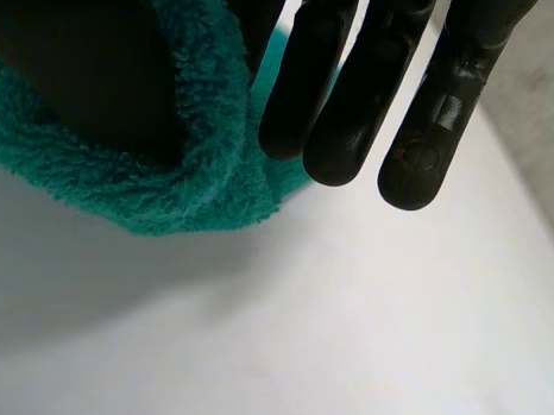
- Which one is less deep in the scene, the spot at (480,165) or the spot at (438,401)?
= spot at (438,401)
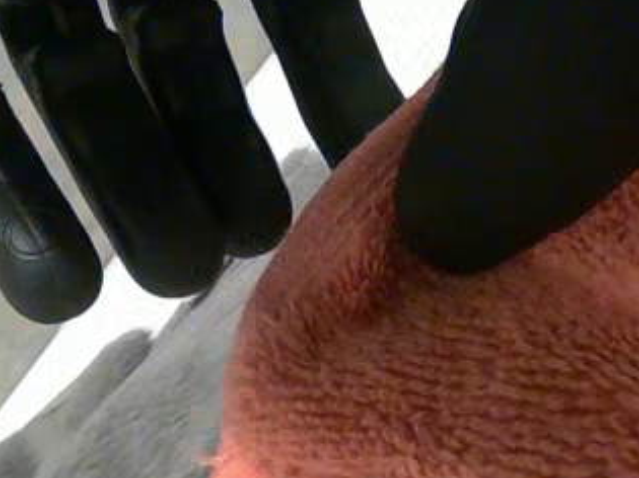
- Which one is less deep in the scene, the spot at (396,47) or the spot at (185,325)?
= spot at (185,325)
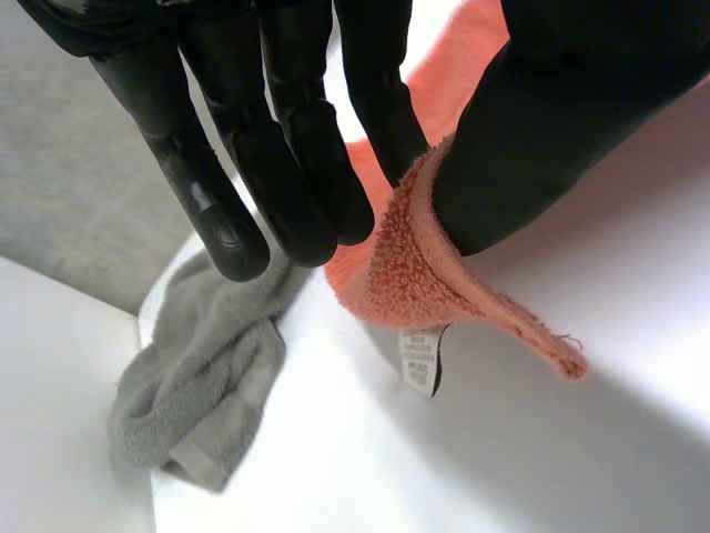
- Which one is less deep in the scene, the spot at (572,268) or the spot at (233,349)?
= spot at (572,268)
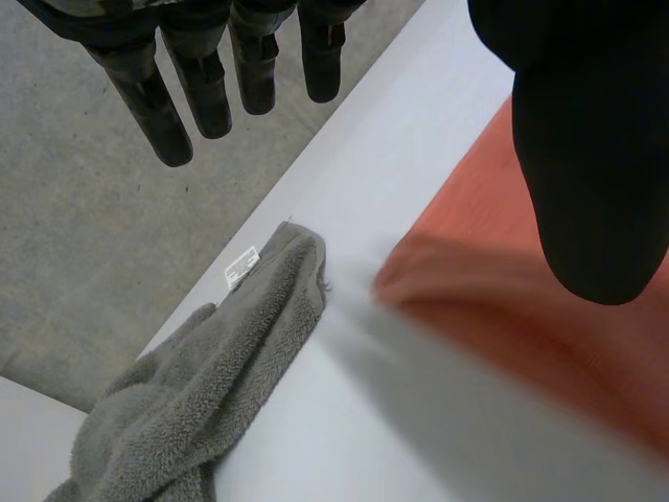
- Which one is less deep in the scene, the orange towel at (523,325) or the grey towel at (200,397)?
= orange towel
